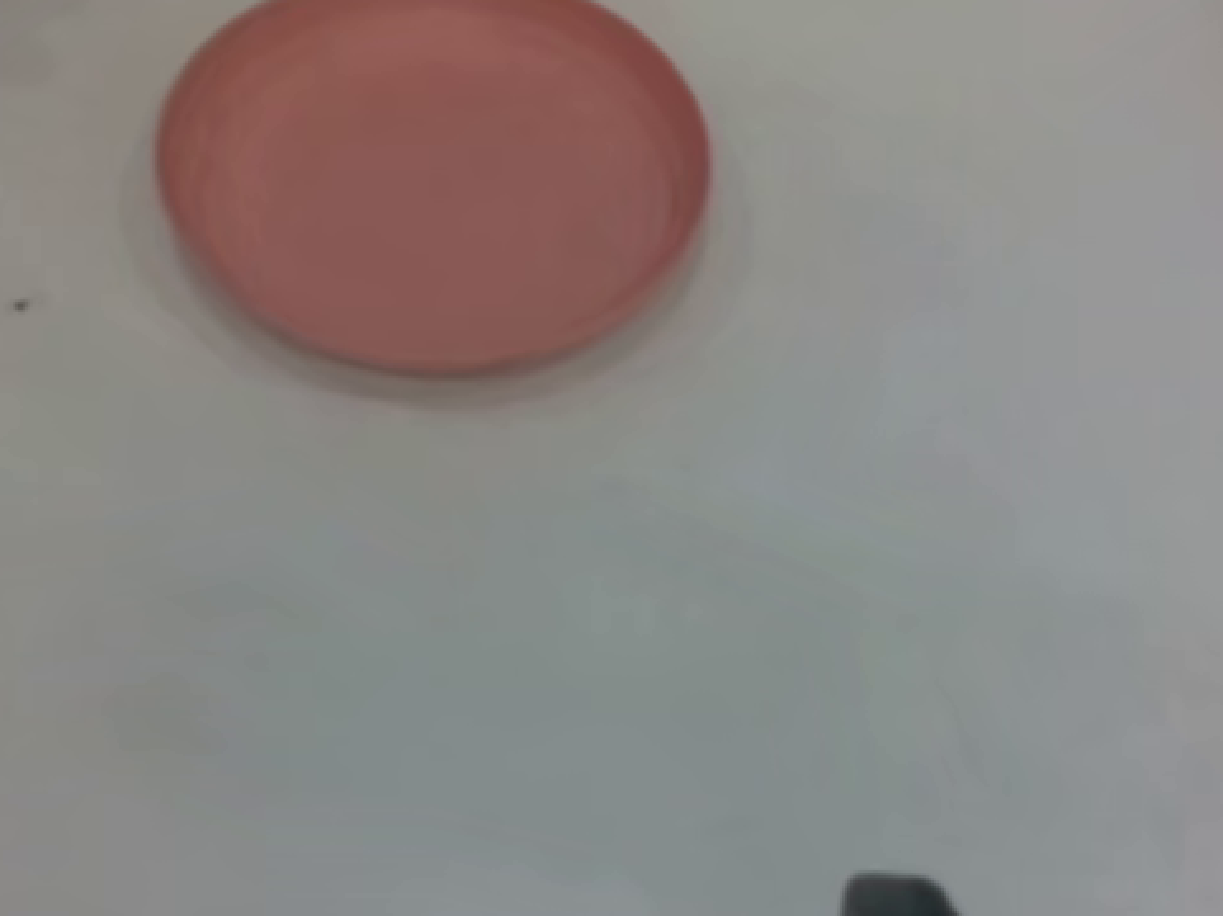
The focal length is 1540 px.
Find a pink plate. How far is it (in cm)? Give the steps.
Position in the image: (430, 173)
Opposite edges: (161, 177), (709, 177)
Apparent size = 709 − 161 = 548 px
Actual size ≈ 20.3 cm
Distance from the camera = focal length × actual size / apparent size = 1540 × 20.3 / 548 = 57.0 cm
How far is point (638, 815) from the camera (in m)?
0.465
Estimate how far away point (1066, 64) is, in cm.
64.8
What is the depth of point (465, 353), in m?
0.547
